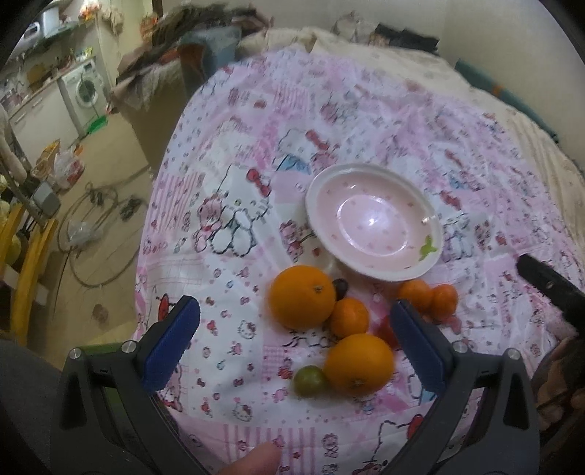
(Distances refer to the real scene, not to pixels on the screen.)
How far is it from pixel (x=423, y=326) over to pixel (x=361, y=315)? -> 13.4 cm.
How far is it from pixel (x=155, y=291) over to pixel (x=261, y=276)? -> 14.1 cm.
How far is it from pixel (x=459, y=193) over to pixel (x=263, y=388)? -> 43.2 cm.
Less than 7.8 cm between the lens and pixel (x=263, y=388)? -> No.
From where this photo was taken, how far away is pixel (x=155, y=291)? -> 23.5 cm.
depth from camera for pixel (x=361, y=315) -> 20.2 cm.
